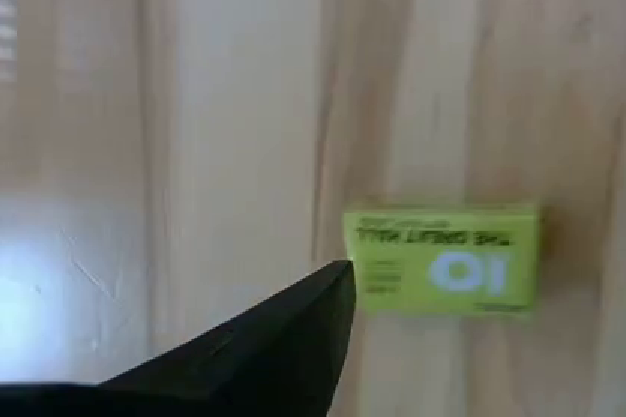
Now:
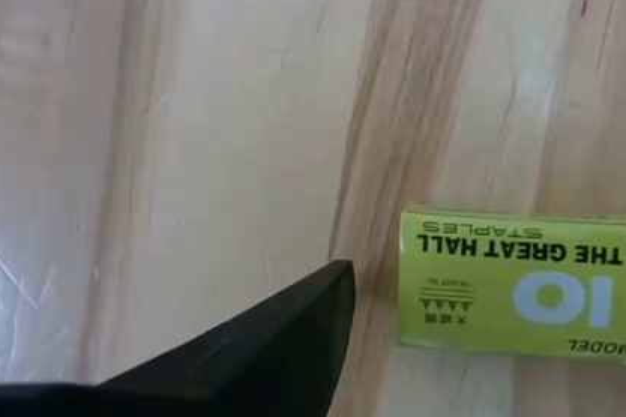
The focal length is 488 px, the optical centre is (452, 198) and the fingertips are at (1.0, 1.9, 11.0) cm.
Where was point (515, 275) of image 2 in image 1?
[431, 255]
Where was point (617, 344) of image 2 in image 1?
[510, 305]
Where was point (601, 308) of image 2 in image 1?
[497, 278]
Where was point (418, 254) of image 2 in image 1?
[356, 242]
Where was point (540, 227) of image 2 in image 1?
[447, 218]
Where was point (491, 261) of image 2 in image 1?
[412, 246]
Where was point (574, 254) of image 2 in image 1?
[473, 238]
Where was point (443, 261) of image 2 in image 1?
[375, 247]
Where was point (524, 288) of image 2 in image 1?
[438, 265]
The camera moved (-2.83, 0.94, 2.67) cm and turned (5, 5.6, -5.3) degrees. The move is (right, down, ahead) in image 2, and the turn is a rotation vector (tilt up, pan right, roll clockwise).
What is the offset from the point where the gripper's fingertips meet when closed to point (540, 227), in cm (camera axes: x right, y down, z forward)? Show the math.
In image 1: (447, 218)
Lens distortion: small
Corrected for the turn = (447, 218) rotated by (-5, -5.6, 5.3) degrees = (395, 258)
Disparity in x = 395 - 540 = -145 px
Pixels from centre = 395 - 452 = -57 px
Depth = (focal length × move right - pixels from centre × move ahead) / disparity = (488 × (-2.83) - (-57) × 2.67) / (-145) = (-1381.04 - (-152.19)) / (-145) = -1228.85 / (-145) = 8.5 cm
Right of the camera = (x - centre x) × depth / focal length = (540 - 452) × 8.5 / 488 = 1.5 cm
Down from the camera = (y - centre y) × depth / focal length = (227 - 198) × 8.5 / 488 = 0.5 cm
Offset = (right, down, depth) - fingertips = (1.5, 0.5, 8.5) - (1.0, 1.9, 11.0) = (0.5, -1.4, -2.5) cm
Between the fingers? no
